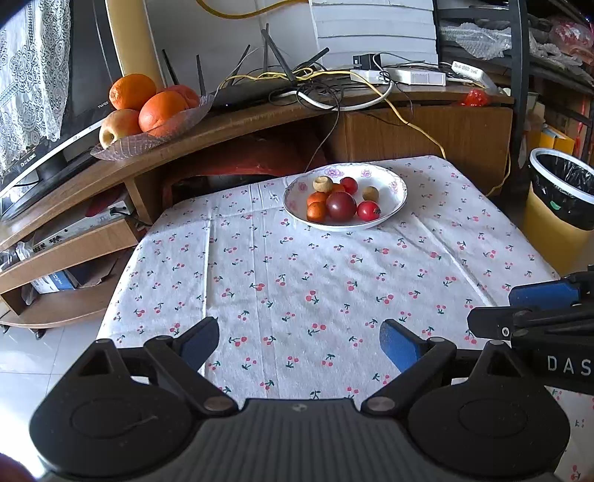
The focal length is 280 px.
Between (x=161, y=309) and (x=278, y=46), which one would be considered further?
(x=278, y=46)

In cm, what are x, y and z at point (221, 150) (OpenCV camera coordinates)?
(-15.9, -22.0, 52.6)

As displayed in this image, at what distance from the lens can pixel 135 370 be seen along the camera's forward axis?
0.079 metres

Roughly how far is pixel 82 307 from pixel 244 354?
57.2 cm

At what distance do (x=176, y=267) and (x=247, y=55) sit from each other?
58.7 cm

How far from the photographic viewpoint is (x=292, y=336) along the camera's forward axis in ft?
0.863

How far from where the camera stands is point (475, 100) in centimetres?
41.3

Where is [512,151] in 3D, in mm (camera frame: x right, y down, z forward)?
(569, -279, 529)

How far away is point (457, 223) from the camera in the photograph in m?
0.340

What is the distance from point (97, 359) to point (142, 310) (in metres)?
0.270

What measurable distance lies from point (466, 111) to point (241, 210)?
49.8 centimetres

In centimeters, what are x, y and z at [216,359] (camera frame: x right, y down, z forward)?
(-8.0, 10.1, 24.9)

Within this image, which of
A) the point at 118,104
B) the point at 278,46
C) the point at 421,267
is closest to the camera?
the point at 421,267

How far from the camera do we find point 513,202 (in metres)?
0.648

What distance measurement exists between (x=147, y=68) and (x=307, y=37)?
1.471 feet

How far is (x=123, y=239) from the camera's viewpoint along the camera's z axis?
419 millimetres

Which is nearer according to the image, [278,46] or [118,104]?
[118,104]

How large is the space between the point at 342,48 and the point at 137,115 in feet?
1.892

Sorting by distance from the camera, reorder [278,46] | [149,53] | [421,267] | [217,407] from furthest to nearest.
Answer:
[278,46]
[149,53]
[421,267]
[217,407]

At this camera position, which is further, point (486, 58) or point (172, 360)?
point (486, 58)

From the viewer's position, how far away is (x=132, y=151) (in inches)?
13.72

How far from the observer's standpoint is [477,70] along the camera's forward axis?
0.460 m

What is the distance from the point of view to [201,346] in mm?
113
